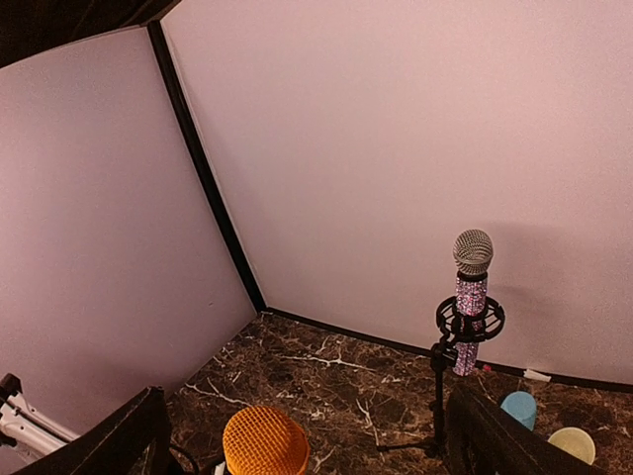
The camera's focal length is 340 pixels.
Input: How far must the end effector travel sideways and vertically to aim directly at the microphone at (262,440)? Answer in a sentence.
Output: The alignment correction needed for the microphone at (262,440) in the gripper's frame is 24 mm to the left and 77 mm down.
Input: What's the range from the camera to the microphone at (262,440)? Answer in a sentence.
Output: The camera is separated from the microphone at (262,440) by 157 mm.
